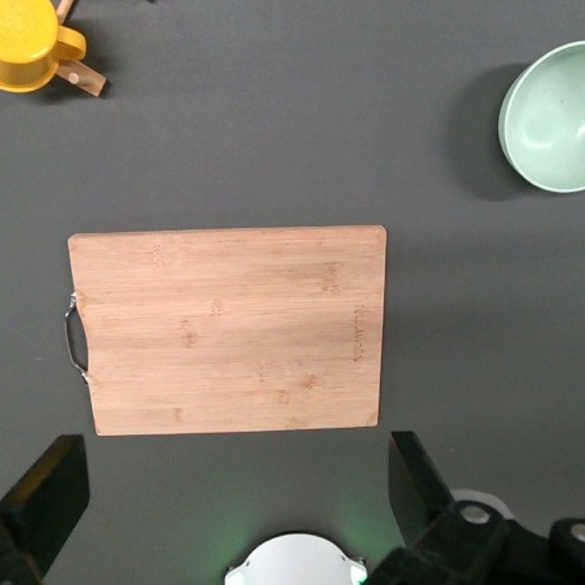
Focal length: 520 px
how far is the hand from the wooden cutting board at pixel (221, 331) at the finger tips
(Unit: inches) Round it. Number only.
16
